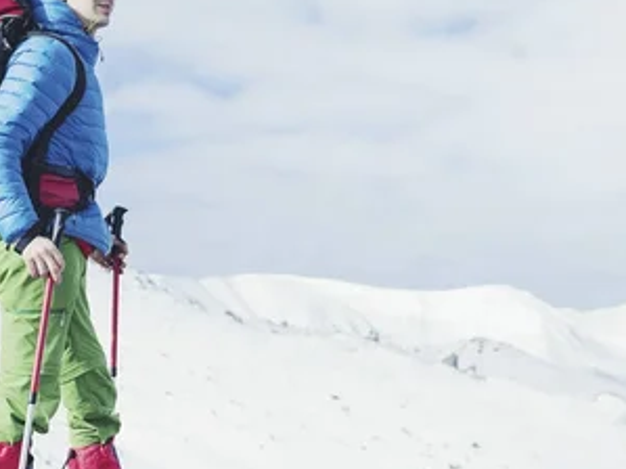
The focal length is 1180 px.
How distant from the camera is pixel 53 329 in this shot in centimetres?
509

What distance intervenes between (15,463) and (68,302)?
28.0 inches

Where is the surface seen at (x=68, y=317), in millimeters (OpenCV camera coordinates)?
(-1044, 355, 5178)

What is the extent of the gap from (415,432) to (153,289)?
822 cm

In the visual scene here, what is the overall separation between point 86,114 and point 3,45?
468 mm

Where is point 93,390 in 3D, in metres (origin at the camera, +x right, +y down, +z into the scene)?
(-0.99, 0.71, 5.45)

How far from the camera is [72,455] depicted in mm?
5509

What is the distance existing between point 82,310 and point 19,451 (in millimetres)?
669

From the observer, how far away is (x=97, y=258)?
5.56 meters

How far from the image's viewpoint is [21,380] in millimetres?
5081

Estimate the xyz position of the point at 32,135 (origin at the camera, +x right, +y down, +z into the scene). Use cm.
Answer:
(-113, -40, 491)

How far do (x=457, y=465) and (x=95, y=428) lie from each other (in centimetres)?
1795

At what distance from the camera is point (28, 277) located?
508cm

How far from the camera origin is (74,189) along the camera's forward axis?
520 centimetres

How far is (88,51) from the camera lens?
17.5ft

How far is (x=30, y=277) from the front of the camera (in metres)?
5.07

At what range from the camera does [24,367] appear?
5.08 meters
